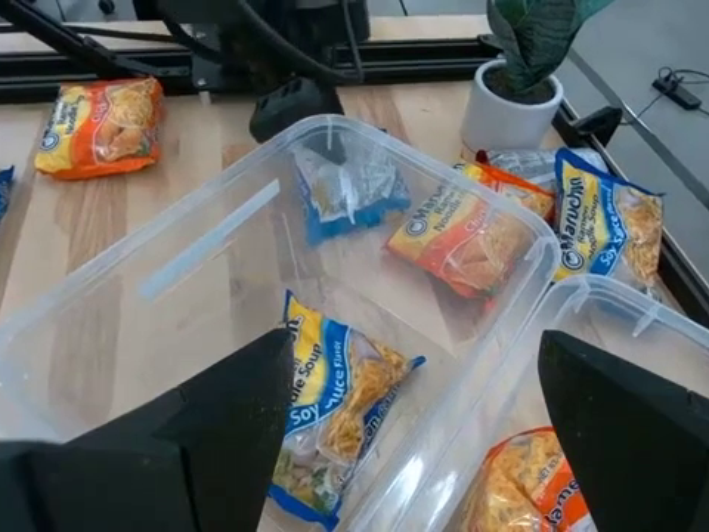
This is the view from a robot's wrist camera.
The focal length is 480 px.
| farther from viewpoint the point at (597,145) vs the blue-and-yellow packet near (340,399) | The point at (597,145). |
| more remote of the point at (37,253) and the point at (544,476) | The point at (37,253). |
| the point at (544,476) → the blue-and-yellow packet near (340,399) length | 11.8 cm. |
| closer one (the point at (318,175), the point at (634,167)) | The point at (318,175). |
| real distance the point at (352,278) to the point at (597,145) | 34.5 cm. |
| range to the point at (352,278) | 42.9 cm. |
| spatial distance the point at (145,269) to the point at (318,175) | 14.5 cm. |
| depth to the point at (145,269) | 26.6 cm. |
